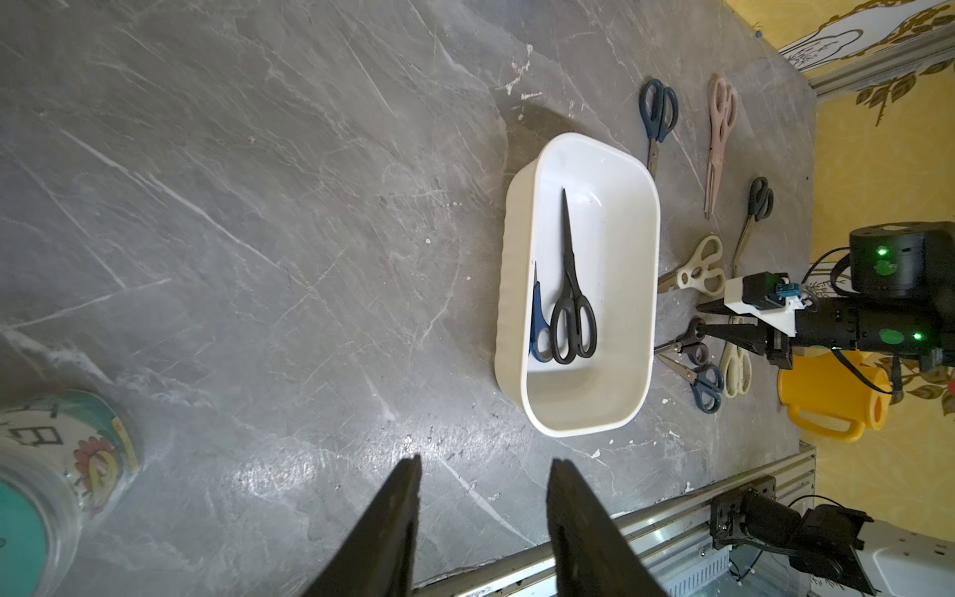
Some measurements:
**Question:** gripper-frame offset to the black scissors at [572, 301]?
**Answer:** Right by 9.8 centimetres, then down by 8.3 centimetres, then forward by 24.9 centimetres.

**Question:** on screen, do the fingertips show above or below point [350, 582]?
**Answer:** Above.

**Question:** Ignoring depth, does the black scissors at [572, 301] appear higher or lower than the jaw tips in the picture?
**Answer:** Higher.

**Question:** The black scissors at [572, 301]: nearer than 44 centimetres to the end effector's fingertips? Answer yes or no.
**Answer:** Yes.

